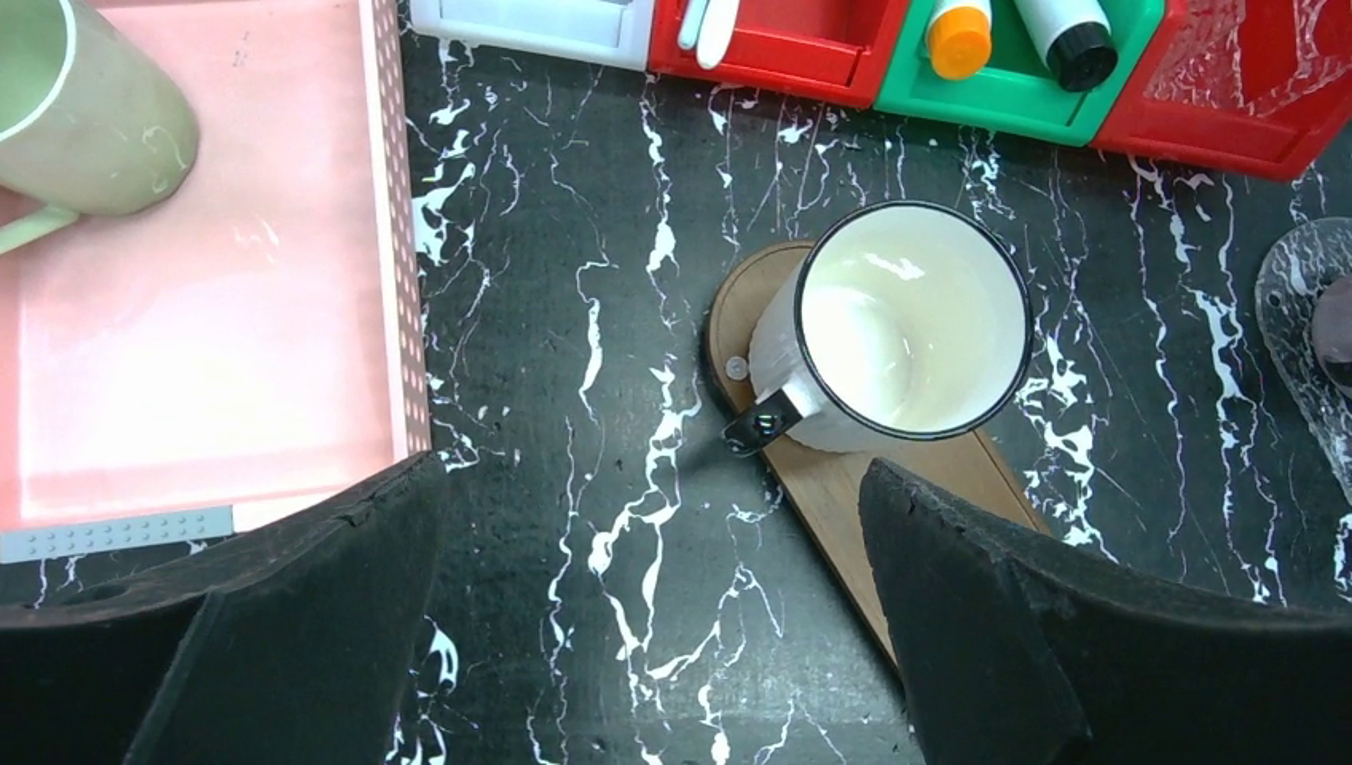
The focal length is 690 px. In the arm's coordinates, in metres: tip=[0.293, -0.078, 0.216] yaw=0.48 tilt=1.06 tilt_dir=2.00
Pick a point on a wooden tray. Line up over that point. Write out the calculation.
Wooden tray: pixel (833, 498)
Going straight down, the gripper lands at: (623, 497)
Offset right in the image ≈ 0.099 m
Offset up in the image ≈ -0.001 m
Image right, in the arm's axes = (cos(yaw), sin(yaw)) = (cos(0.48), sin(0.48)) = (0.887, 0.462)
Image up, in the arm's axes = (-sin(yaw), cos(yaw)) = (-0.462, 0.887)
Move = offset right · image right + offset up · image up = 0.099 · (0.887, 0.462) + (-0.001) · (-0.462, 0.887) = (0.088, 0.045) m
New position = tip + move = (0.293, -0.078) + (0.088, 0.045) = (0.381, -0.033) m
Distance to move = √(0.088² + 0.045²) = 0.099 m
Already lined up (within 0.02 m)? 0.099 ≥ 0.02, so no
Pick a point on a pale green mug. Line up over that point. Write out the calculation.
Pale green mug: pixel (88, 102)
Going straight down, the gripper lands at: (623, 497)
Offset right in the image ≈ -0.222 m
Offset up in the image ≈ 0.155 m
Image right, in the arm's axes = (cos(yaw), sin(yaw)) = (cos(0.48), sin(0.48)) = (0.887, 0.462)
Image up, in the arm's axes = (-sin(yaw), cos(yaw)) = (-0.462, 0.887)
Move = offset right · image right + offset up · image up = -0.222 · (0.887, 0.462) + 0.155 · (-0.462, 0.887) = (-0.269, 0.035) m
New position = tip + move = (0.293, -0.078) + (-0.269, 0.035) = (0.024, -0.043) m
Distance to move = √((-0.269)² + 0.035²) = 0.271 m
Already lined up (within 0.02 m)? 0.271 ≥ 0.02, so no
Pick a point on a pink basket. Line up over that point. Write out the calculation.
Pink basket: pixel (241, 319)
Going straight down, the gripper lands at: (623, 497)
Offset right in the image ≈ -0.193 m
Offset up in the image ≈ 0.087 m
Image right, in the arm's axes = (cos(yaw), sin(yaw)) = (cos(0.48), sin(0.48)) = (0.887, 0.462)
Image up, in the arm's axes = (-sin(yaw), cos(yaw)) = (-0.462, 0.887)
Move = offset right · image right + offset up · image up = -0.193 · (0.887, 0.462) + 0.087 · (-0.462, 0.887) = (-0.211, -0.012) m
New position = tip + move = (0.293, -0.078) + (-0.211, -0.012) = (0.082, -0.090) m
Distance to move = √((-0.211)² + (-0.012)²) = 0.211 m
Already lined up (within 0.02 m)? 0.211 ≥ 0.02, so no
